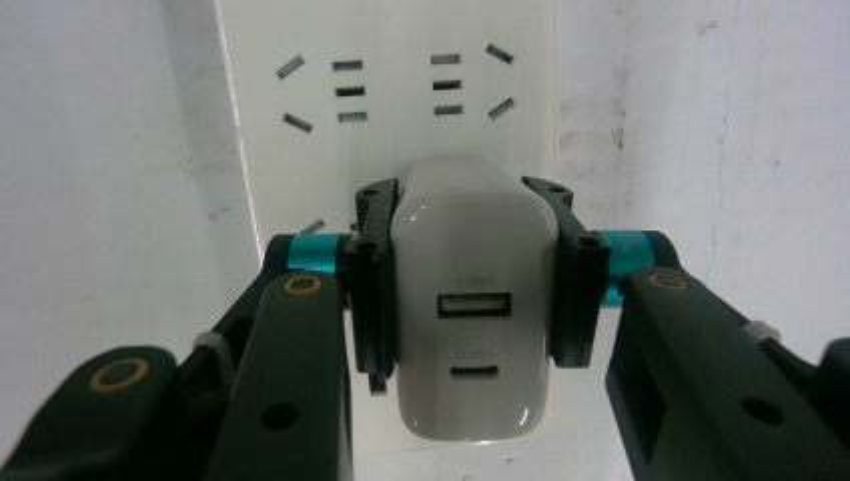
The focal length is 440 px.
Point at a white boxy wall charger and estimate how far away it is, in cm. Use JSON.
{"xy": [474, 223], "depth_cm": 7.9}
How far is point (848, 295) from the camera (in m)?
0.169
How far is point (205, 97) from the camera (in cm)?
13.4
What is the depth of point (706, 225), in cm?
15.8
